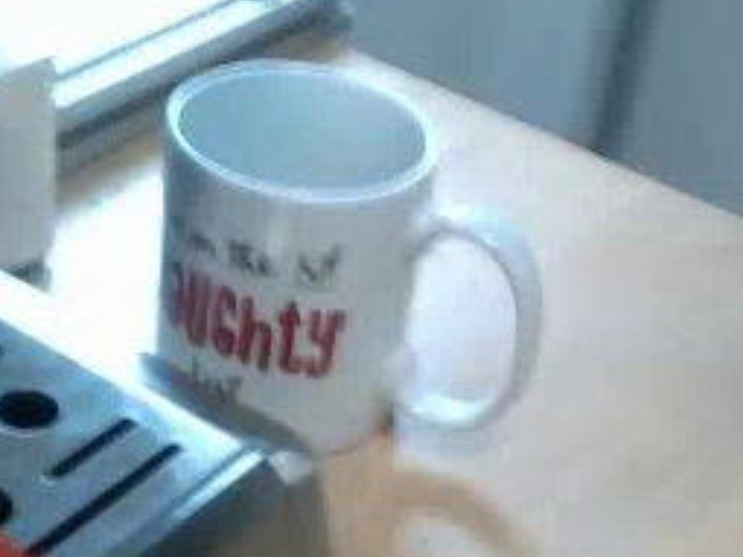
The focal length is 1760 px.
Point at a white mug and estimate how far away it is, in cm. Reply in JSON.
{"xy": [307, 217], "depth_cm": 49.5}
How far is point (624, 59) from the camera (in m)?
1.537
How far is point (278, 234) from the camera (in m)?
0.498
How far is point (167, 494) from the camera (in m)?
0.444
